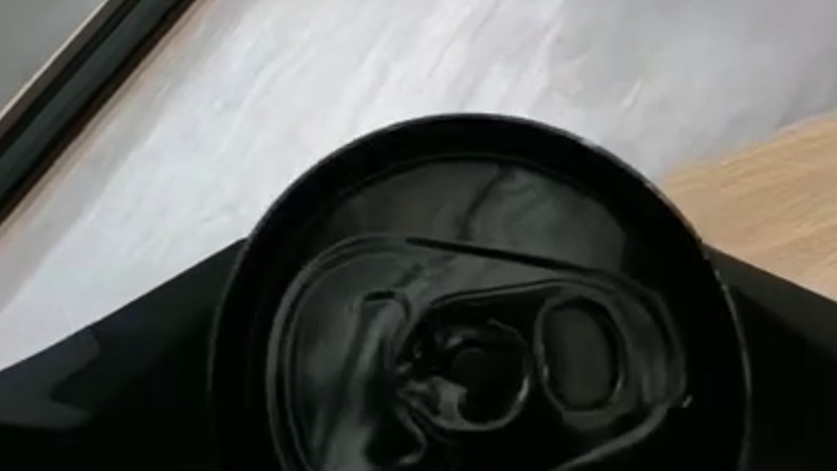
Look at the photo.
Straight-line distance, gripper fingertips to the slim can located at (478, 323)?
Answer: ~4.0 centimeters
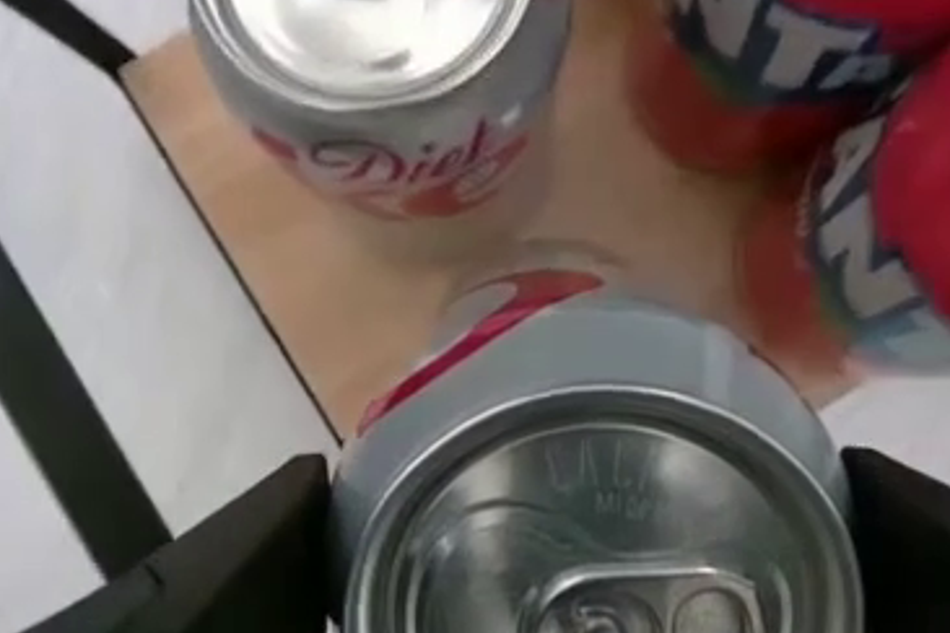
Straight-line distance, gripper fingertips to the silver can located at (367, 29)?
Answer: ~8.2 centimeters
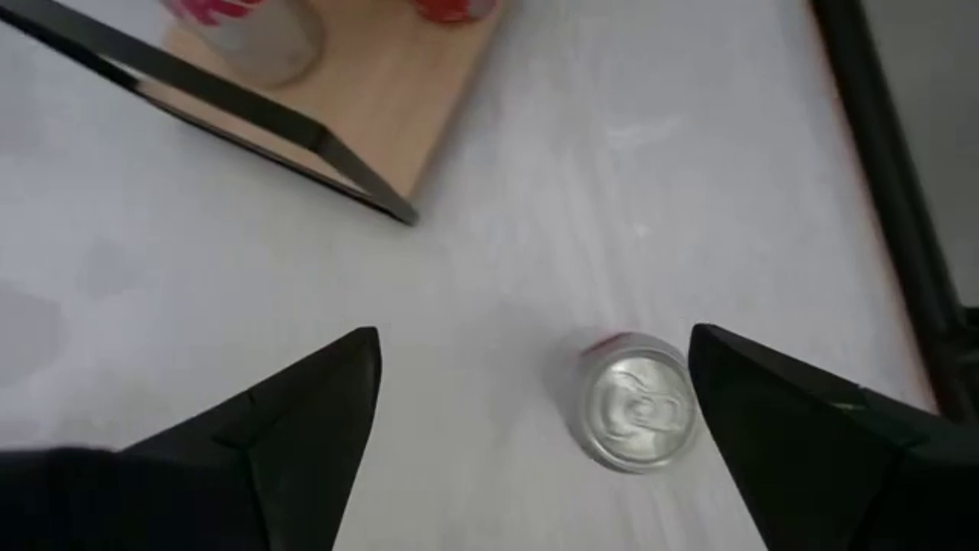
Straight-line distance, gripper fingertips to the lone can located at (640, 401)?
Answer: ~13.2 centimeters
